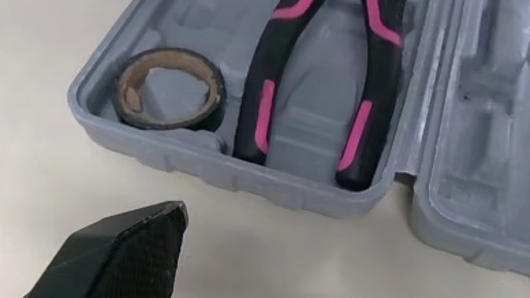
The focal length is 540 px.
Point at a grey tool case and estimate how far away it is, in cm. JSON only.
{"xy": [488, 134], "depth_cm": 21.8}
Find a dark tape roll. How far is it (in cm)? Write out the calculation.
Position in the image: (172, 59)
Edges: (115, 87), (224, 90)
Apparent size = sqrt((224 - 115)**2 + (90 - 87)**2) = 109 px
Real size ~ 4.2 cm
Distance = focal length * real size / apparent size = 540 * 4.2 / 109 = 20.8 cm
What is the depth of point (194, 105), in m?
0.208
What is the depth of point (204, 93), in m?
0.211
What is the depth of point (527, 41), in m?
0.237
